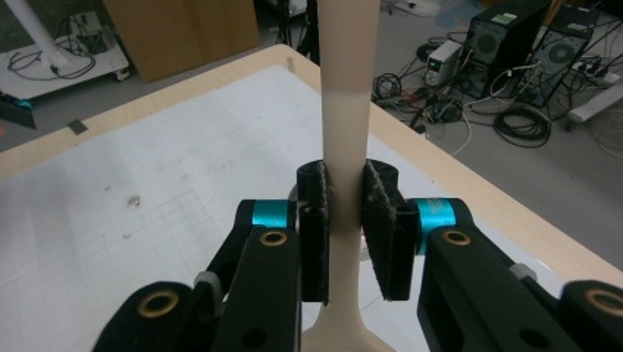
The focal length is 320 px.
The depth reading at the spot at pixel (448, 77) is 1602 mm.
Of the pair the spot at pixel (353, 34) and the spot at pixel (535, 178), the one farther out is the spot at pixel (535, 178).
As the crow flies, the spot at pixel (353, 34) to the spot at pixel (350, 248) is 79 mm.
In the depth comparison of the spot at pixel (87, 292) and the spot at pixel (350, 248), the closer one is the spot at pixel (350, 248).
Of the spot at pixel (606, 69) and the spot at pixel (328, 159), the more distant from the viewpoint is the spot at pixel (606, 69).
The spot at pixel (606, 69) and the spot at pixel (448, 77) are 771 mm apart.
